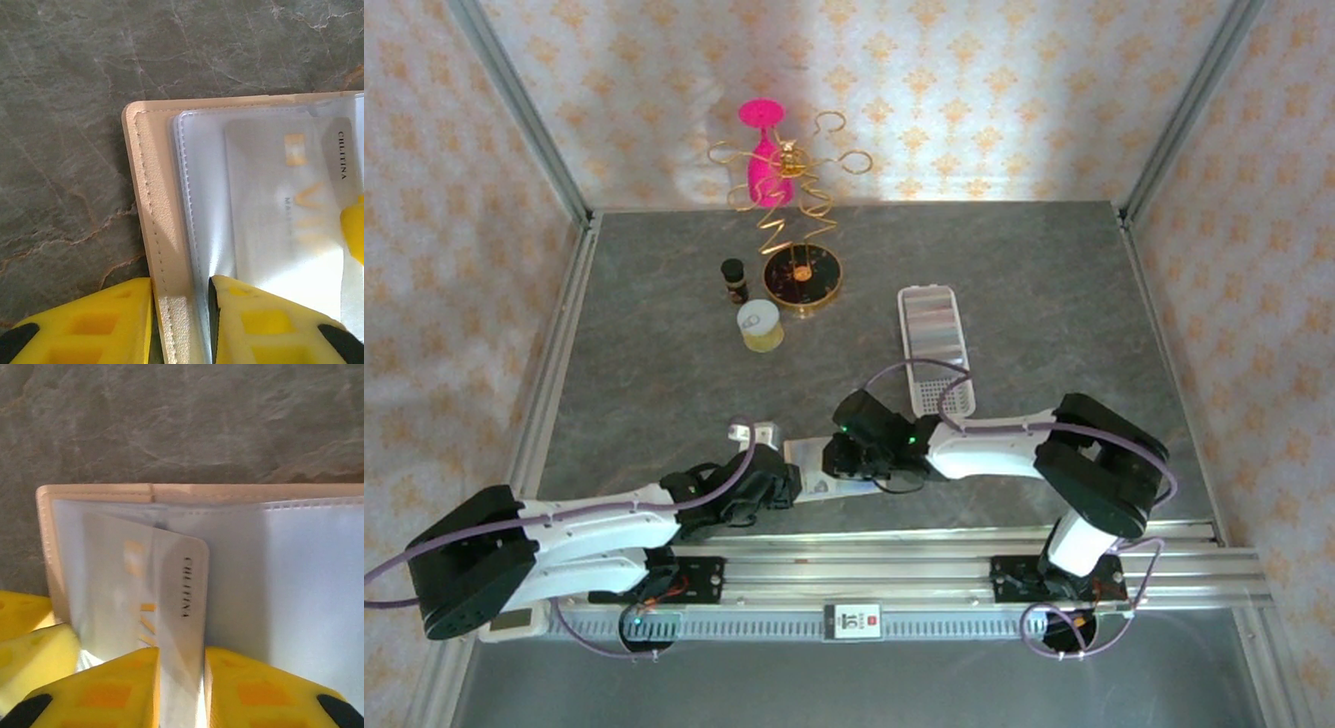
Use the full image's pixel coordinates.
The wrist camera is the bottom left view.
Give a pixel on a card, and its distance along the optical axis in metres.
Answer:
(164,587), 0.097 metres

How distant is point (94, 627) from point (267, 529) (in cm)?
7.9

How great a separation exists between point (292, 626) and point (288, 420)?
0.178 ft

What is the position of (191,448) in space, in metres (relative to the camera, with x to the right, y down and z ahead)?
(0.003, -0.031, 0.098)

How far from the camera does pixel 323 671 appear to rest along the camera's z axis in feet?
0.260

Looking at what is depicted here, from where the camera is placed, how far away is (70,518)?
0.119 meters

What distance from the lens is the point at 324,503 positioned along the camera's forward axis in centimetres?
7.4

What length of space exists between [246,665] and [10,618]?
0.353ft

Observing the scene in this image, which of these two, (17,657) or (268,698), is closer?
(268,698)

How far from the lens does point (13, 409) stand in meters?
0.146

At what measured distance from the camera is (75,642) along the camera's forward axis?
0.419ft

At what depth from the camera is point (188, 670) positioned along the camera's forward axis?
9.8cm

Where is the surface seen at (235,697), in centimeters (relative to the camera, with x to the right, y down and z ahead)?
(1.1, 3.2, 6.4)

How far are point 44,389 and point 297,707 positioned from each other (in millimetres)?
147

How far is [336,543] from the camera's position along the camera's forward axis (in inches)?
2.90

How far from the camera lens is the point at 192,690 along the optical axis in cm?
9.8

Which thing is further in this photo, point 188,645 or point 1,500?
point 1,500

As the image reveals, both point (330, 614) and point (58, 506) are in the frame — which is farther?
point (58, 506)
